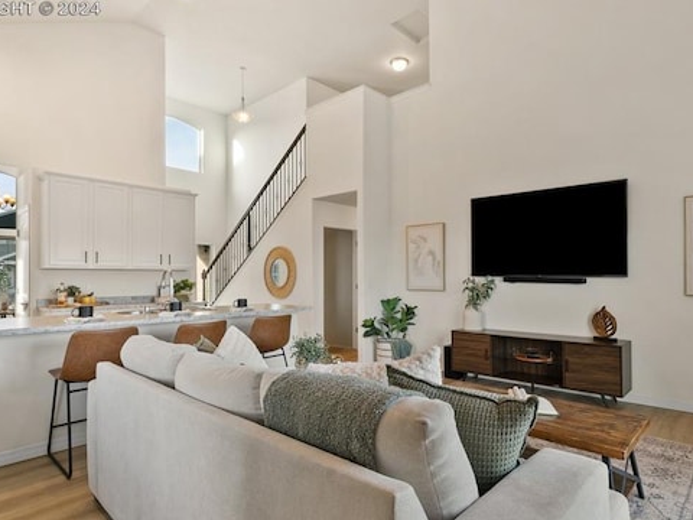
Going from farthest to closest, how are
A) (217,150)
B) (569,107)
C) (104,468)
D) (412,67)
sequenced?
(217,150) → (412,67) → (569,107) → (104,468)

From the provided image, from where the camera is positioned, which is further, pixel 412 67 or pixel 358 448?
pixel 412 67

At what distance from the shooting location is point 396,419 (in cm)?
103

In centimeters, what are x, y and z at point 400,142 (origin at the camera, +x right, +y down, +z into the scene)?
(75, -159, 593)

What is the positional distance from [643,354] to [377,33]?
5.66m

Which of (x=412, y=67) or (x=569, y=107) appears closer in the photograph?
(x=569, y=107)

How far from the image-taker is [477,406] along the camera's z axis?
1.22 metres

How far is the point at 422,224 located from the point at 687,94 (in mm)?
2983

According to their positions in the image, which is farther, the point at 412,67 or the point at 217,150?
the point at 217,150

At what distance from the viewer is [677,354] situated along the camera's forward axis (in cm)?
357

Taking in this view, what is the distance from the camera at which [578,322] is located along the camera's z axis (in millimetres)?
4179

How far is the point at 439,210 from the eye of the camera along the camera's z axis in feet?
17.8

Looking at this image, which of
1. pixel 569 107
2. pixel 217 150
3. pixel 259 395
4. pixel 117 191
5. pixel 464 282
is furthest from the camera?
pixel 217 150

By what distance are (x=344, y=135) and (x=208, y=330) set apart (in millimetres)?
3561

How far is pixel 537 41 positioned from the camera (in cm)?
455

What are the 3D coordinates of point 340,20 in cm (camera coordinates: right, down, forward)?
(-7, -341, 637)

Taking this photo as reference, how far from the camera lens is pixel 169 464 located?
164 centimetres

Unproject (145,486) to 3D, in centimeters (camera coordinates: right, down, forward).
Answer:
(-80, 91, 181)

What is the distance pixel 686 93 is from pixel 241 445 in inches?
175

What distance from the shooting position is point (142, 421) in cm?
185

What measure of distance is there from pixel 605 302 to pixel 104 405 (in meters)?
4.11

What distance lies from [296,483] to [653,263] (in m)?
3.95

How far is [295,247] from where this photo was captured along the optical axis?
669 cm
